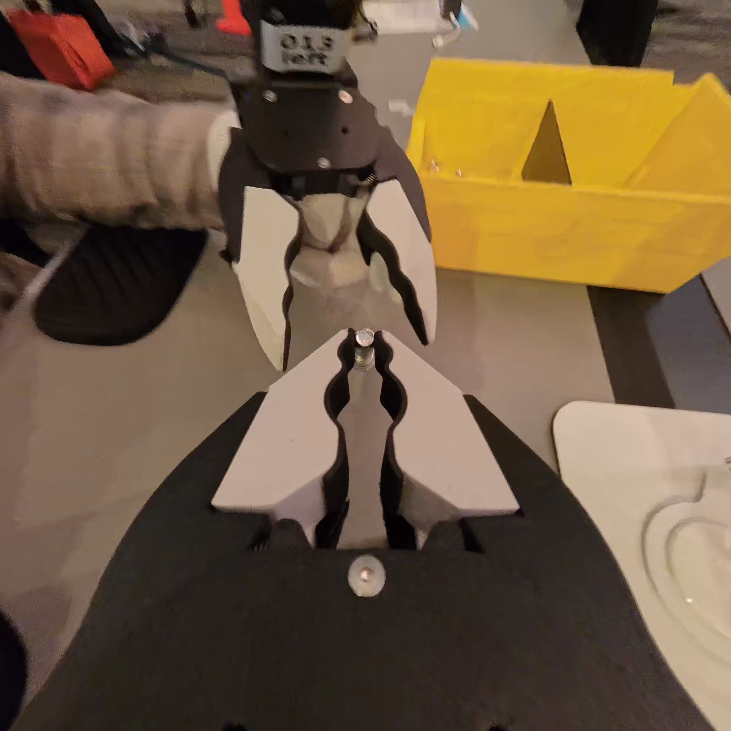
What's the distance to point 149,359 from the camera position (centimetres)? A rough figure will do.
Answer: Maybe 28 cm.
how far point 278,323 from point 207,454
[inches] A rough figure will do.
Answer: Looks like 3 in.
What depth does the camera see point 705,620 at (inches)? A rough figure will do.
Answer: 7 in, roughly.
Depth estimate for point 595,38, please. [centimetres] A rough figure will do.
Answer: Looks like 89 cm.
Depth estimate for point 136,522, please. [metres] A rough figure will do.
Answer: 0.06 m or so.
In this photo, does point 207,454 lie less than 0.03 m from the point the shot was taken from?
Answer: no
